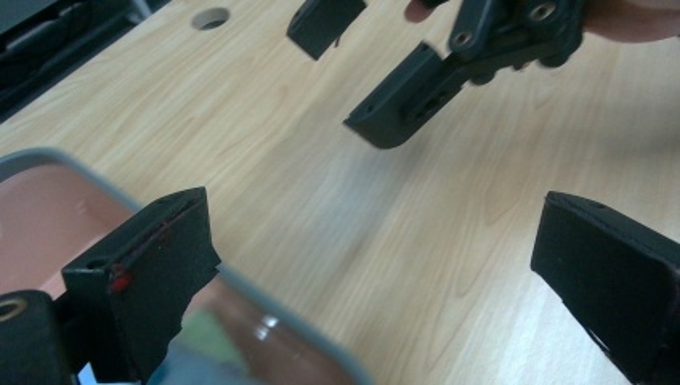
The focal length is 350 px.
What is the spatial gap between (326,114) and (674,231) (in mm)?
271

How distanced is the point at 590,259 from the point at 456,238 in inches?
6.85

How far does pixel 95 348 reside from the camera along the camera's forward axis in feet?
0.20

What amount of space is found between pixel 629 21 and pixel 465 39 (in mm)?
122

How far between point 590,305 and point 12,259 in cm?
31.4

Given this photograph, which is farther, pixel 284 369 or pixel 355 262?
pixel 355 262

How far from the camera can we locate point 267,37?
1.308 feet

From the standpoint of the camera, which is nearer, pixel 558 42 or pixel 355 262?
pixel 558 42

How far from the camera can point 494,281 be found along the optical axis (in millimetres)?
226

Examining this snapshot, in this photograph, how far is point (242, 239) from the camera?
0.26 m

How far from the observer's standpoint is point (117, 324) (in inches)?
2.39

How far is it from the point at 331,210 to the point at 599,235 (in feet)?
0.67

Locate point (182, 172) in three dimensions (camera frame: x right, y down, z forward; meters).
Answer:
(-0.137, -0.018, 0.302)

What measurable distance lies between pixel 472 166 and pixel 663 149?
0.475ft

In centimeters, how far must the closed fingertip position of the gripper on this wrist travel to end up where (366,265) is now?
13.4

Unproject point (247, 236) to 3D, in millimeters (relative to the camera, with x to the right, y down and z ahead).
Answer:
(-69, 33, 262)

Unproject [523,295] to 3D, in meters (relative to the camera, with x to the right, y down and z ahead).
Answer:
(0.116, 0.065, 0.219)

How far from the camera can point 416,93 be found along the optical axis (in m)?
0.12

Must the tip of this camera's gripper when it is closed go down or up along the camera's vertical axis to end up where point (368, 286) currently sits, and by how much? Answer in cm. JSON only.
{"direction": "down", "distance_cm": 5.5}

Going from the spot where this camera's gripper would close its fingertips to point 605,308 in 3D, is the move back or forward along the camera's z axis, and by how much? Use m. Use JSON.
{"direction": "back", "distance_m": 0.043}

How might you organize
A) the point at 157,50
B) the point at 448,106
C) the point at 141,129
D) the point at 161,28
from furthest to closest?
the point at 161,28, the point at 157,50, the point at 141,129, the point at 448,106

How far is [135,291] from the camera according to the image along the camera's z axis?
64 millimetres

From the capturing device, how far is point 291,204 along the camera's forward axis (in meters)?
0.27

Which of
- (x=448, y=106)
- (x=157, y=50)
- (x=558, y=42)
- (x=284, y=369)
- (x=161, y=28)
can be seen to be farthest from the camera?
(x=161, y=28)

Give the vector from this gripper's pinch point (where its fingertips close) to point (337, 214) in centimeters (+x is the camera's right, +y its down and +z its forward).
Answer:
(-1.1, 0.9, 15.1)

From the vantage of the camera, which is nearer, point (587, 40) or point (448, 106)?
point (448, 106)

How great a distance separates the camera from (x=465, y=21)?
11.5 centimetres
